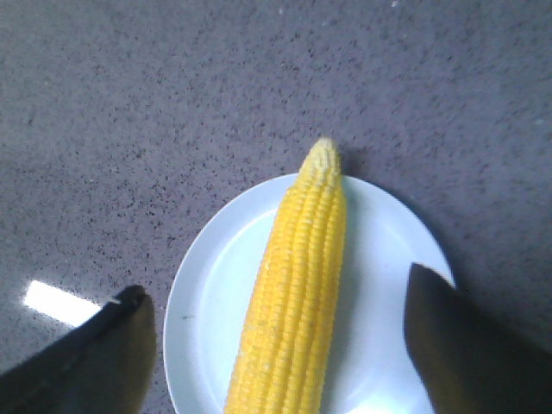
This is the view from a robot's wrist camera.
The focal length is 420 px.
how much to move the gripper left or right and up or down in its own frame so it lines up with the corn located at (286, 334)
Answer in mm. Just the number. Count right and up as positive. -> [3, -70]
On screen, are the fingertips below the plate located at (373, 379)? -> no
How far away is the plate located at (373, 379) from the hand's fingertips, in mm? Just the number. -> 144
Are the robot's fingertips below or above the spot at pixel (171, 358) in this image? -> above
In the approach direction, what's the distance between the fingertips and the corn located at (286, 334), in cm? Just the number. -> 8.0
